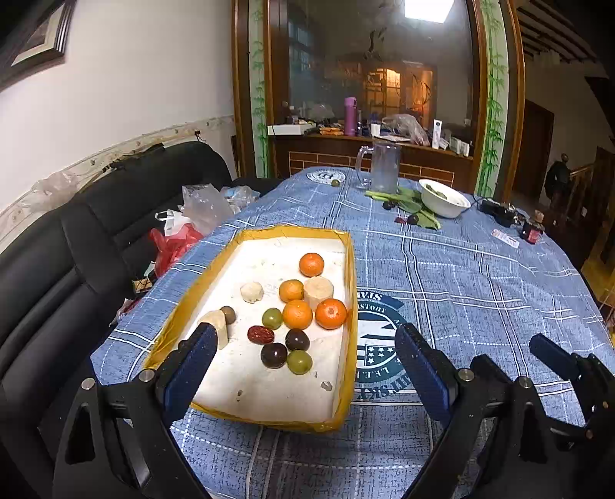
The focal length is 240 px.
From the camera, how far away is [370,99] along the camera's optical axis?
1.132 metres

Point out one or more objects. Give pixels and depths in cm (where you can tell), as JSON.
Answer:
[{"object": "tray", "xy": [348, 292]}, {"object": "red date", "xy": [260, 334], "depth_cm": 24.2}]

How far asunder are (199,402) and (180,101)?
62.79 inches

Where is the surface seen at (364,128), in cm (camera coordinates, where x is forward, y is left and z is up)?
(118.1, -33.2, 75.0)

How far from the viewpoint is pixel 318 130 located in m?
1.228

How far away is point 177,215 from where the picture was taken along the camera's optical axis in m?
0.824

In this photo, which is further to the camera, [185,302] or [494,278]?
[494,278]

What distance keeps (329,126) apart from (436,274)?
1219mm

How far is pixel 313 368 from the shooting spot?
22.3cm

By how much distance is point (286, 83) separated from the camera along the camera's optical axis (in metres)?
1.239

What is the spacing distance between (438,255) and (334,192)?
0.342 meters

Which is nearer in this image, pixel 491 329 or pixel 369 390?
pixel 369 390

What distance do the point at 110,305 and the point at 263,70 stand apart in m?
1.568

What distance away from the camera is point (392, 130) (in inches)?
45.42

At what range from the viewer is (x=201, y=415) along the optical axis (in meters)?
0.168

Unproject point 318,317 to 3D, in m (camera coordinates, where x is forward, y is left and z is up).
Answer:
(0.259, -0.014, -0.066)

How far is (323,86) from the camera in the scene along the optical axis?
3.928 ft

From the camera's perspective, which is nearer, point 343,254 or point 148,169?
point 343,254
